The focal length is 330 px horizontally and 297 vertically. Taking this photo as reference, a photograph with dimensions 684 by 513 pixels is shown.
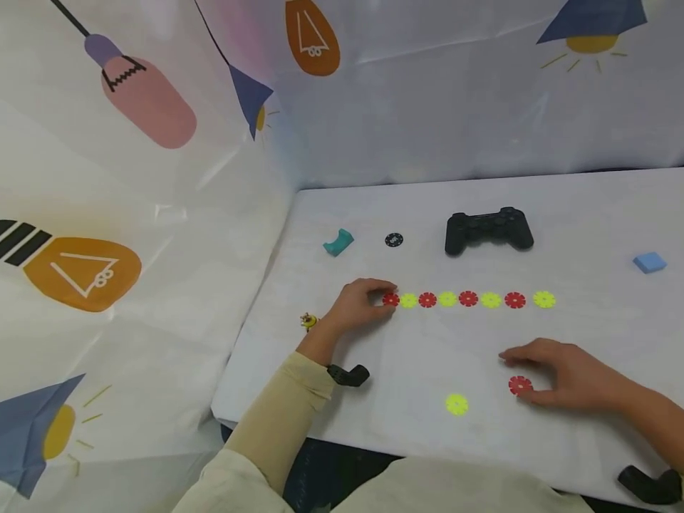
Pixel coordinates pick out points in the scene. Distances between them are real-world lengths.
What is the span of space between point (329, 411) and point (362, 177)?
56.4 centimetres

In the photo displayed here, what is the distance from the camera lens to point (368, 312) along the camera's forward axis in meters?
0.551

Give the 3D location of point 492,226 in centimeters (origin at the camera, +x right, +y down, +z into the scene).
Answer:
(27.7, -6.1, 58.5)

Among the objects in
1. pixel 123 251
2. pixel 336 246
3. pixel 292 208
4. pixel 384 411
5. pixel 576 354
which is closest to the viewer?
pixel 576 354

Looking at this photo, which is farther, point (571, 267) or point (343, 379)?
point (571, 267)

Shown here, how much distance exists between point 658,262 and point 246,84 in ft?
2.502

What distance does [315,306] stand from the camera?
2.067 ft

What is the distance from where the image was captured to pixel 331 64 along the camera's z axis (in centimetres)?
55.6

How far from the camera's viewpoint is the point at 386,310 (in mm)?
573

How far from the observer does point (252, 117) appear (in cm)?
61.5

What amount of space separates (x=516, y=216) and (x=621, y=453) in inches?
16.02

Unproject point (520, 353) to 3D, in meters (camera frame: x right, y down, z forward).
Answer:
(0.255, 0.154, 0.449)

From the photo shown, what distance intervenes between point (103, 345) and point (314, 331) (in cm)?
28.1

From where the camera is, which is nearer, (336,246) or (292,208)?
(336,246)

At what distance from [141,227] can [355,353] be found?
39.6cm

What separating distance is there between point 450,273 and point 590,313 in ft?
0.750

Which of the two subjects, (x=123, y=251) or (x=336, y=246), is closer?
(x=123, y=251)

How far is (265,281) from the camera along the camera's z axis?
718 mm

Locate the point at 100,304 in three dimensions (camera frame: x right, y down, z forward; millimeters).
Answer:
(-310, 69, 439)

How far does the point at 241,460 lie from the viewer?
0.380m

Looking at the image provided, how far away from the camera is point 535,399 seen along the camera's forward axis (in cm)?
41.9

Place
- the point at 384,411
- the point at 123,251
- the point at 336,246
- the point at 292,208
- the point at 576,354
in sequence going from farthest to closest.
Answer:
the point at 292,208
the point at 336,246
the point at 384,411
the point at 123,251
the point at 576,354

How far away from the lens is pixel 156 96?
444 mm
